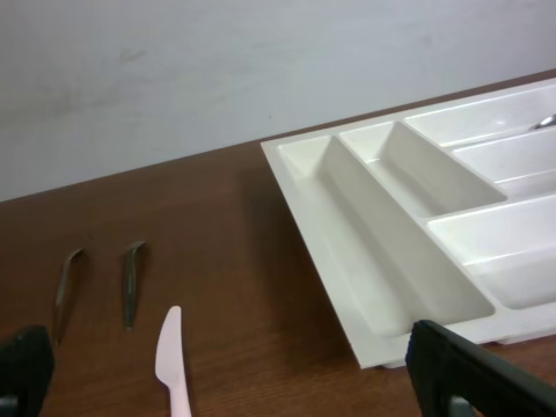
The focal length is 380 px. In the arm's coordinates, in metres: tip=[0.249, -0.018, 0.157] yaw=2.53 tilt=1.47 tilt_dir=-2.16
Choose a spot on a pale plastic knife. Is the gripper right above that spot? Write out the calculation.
Pale plastic knife: at (168, 360)
Where the gripper would land: below the picture
Offset right in the picture ≈ -0.081 m
Offset up in the picture ≈ 0.120 m
Picture right, in the arm's axes = (cos(yaw), sin(yaw)) = (cos(2.53), sin(2.53)) = (-0.819, 0.574)
Picture up, in the arm's axes = (-sin(yaw), cos(yaw)) = (-0.574, -0.819)
Move = offset right × picture right + offset up × picture up = -0.081 × (-0.819, 0.574) + 0.120 × (-0.574, -0.819) = (-0.003, -0.145) m
Goal = tip + move = (0.249, -0.018) + (-0.003, -0.145) = (0.246, -0.163) m
Length of the move = √((-0.003)² + (-0.145)²) = 0.145 m
Lined up (within 0.02 m)? 0.145 ≥ 0.02, so no
